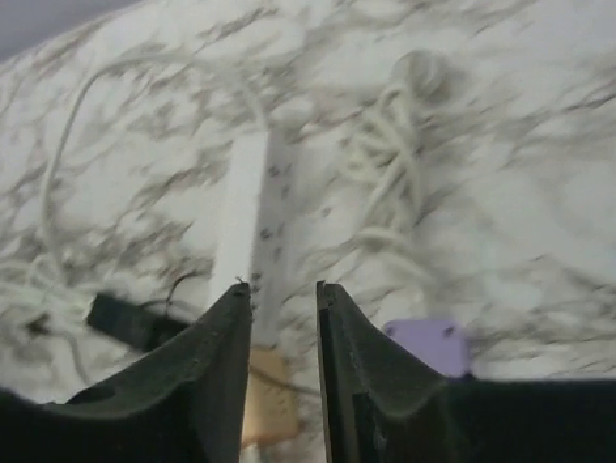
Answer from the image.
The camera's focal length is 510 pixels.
Need depth of pixel (334, 37) from the camera.
Around 445mm.
Work out how far pixel (347, 72) is from the camera's viewpoint.
Around 427mm.
Out of pixel (577, 267) and pixel (224, 342), which one is the farther away?
Pixel (577, 267).
what is distance between pixel (334, 37) and pixel (238, 158)
Around 148mm.
